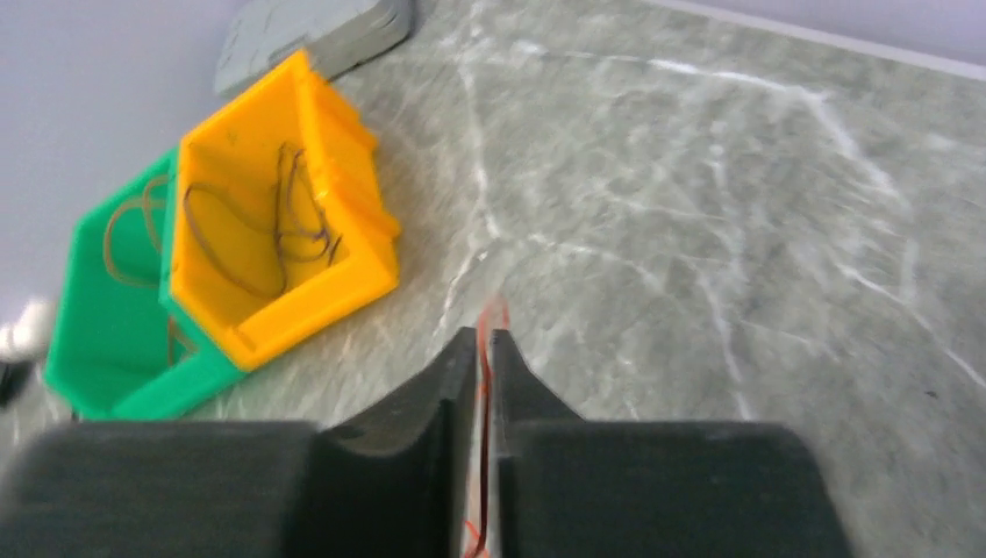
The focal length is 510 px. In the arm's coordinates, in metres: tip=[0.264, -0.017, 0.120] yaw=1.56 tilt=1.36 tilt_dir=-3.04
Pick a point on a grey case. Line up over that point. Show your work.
Grey case: at (347, 29)
Where the gripper would land: (602, 409)
Offset right in the image ~ -0.172 m
Offset up in the image ~ 0.315 m
Image right, in the arm's axes = (cos(yaw), sin(yaw)) = (cos(1.56), sin(1.56)) = (0.011, 1.000)
Image up, in the arm's axes = (-sin(yaw), cos(yaw)) = (-1.000, 0.011)
Move = offset right * image right + offset up * image up = -0.172 * (0.011, 1.000) + 0.315 * (-1.000, 0.011) = (-0.317, -0.169) m
New position = tip + move = (0.264, -0.017) + (-0.317, -0.169) = (-0.053, -0.186) m
Length of the move = sqrt((-0.317)**2 + (-0.169)**2) = 0.359 m
Lined up before the move (within 0.02 m)? 0.359 >= 0.02, so no
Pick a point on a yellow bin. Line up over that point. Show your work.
Yellow bin: at (276, 159)
Where the gripper would land: (602, 409)
Offset right in the image ~ -0.235 m
Offset up in the image ~ 0.210 m
Image right, in the arm's axes = (cos(yaw), sin(yaw)) = (cos(1.56), sin(1.56)) = (0.011, 1.000)
Image up, in the arm's axes = (-sin(yaw), cos(yaw)) = (-1.000, 0.011)
Move = offset right * image right + offset up * image up = -0.235 * (0.011, 1.000) + 0.210 * (-1.000, 0.011) = (-0.213, -0.233) m
New position = tip + move = (0.264, -0.017) + (-0.213, -0.233) = (0.051, -0.250) m
Length of the move = sqrt((-0.213)**2 + (-0.233)**2) = 0.316 m
Lined up before the move (within 0.02 m)? 0.316 >= 0.02, so no
